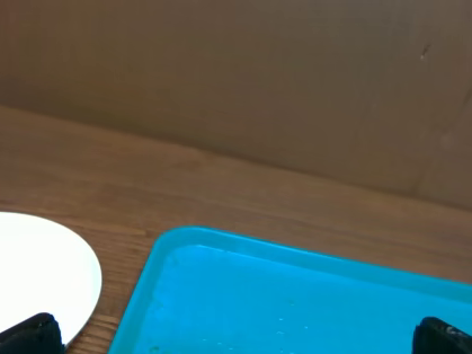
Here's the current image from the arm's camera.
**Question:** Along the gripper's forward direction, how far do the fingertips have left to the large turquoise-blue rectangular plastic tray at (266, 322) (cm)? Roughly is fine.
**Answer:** around 17 centimetres

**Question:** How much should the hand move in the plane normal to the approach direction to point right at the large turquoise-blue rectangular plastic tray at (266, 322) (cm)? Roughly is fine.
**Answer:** right by 3 centimetres, then down by 16 centimetres

